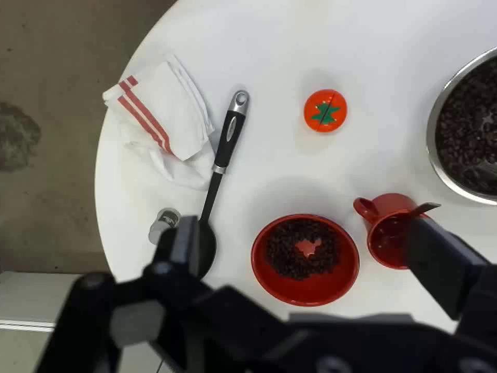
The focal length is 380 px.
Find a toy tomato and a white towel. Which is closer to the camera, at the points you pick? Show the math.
Toy tomato: pixel (326, 109), depth ≈ 51.7 cm
White towel: pixel (156, 104), depth ≈ 57.4 cm
Depths: 51.7 < 57.4
Closer: toy tomato
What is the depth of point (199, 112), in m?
0.56
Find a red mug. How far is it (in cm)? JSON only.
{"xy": [384, 211], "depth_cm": 50.4}
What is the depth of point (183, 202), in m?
0.66
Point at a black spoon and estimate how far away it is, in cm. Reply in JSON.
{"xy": [234, 119], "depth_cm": 56.8}
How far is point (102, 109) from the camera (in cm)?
152.8
